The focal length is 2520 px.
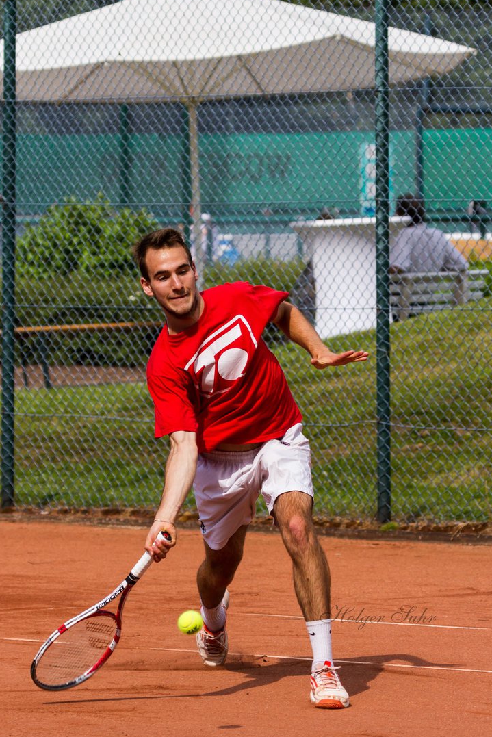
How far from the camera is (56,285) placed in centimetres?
2225

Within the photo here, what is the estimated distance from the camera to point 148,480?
18.2 m

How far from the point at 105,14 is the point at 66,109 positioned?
191 centimetres

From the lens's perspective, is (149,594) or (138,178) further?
(138,178)

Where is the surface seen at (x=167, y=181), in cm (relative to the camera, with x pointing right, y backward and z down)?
(-66, -2114, -156)

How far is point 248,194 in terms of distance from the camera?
20.6m

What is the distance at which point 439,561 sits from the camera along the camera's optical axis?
14.4m

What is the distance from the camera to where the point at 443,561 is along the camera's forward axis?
14402 mm

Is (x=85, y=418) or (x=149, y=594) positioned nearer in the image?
(x=149, y=594)

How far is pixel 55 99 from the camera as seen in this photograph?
1873cm

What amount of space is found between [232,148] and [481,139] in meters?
4.05

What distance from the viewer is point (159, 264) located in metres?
9.46

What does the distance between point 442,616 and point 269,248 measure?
31.5ft

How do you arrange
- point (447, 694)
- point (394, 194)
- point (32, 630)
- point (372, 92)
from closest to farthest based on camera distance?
point (447, 694)
point (32, 630)
point (372, 92)
point (394, 194)

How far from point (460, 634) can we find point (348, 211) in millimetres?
7711

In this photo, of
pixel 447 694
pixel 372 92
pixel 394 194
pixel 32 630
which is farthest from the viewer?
pixel 394 194

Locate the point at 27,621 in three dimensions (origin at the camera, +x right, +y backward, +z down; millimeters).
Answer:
(-1039, -11998, 1202)

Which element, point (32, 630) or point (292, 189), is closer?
point (32, 630)

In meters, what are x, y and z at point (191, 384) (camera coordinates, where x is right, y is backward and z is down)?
(-0.21, -9.63, 0.06)

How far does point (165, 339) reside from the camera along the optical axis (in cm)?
972

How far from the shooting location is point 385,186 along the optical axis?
15.7 m

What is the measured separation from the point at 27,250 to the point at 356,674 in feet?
42.0

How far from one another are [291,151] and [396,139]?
213 cm
